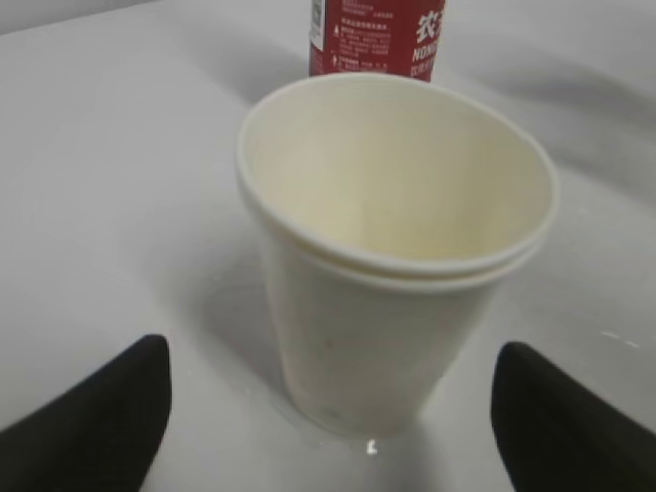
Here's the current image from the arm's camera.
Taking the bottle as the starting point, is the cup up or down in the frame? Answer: down
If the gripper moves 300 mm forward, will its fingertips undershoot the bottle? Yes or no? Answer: no
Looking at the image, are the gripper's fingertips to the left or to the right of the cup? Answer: left
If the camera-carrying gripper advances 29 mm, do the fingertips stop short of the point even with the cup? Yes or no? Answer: yes
